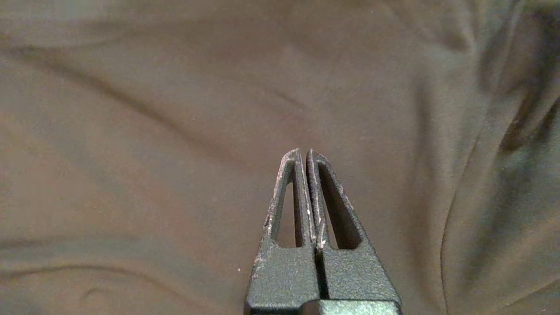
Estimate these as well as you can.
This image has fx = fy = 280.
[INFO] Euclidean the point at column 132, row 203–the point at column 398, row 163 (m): 0.17
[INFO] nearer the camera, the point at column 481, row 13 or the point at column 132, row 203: point at column 481, row 13
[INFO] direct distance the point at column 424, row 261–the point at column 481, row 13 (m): 0.14
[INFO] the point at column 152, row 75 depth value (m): 0.18
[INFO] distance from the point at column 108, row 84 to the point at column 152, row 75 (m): 0.03
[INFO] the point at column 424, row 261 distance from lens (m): 0.16
